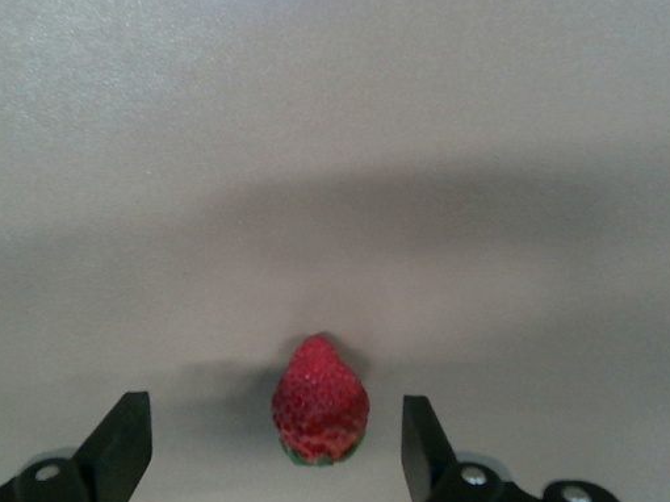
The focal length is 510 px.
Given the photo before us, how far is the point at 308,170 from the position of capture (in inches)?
6.43

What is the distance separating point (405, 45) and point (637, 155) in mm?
82

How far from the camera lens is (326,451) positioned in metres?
0.16

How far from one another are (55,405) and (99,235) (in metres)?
0.07

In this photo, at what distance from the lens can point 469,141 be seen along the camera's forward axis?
162 mm

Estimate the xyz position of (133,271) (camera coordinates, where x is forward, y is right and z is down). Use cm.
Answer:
(17.1, -6.9, 0.7)

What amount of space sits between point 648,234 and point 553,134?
0.154ft

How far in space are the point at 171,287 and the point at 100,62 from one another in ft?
0.25

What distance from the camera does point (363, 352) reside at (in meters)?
0.18

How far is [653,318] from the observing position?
0.18 meters

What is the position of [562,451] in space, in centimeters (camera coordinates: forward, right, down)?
(19.0, 8.3, 7.3)

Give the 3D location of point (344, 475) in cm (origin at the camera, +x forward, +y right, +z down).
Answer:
(19.2, 0.3, 8.3)

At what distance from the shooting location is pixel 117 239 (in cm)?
16.8

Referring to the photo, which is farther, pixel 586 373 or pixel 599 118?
pixel 586 373

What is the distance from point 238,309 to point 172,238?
3.3cm

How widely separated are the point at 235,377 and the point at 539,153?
0.13 m

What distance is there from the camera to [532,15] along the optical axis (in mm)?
152

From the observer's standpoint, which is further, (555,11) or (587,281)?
(587,281)

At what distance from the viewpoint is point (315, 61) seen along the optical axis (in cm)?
15.5

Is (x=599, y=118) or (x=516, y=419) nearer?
(x=599, y=118)

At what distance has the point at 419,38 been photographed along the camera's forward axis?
0.504 ft
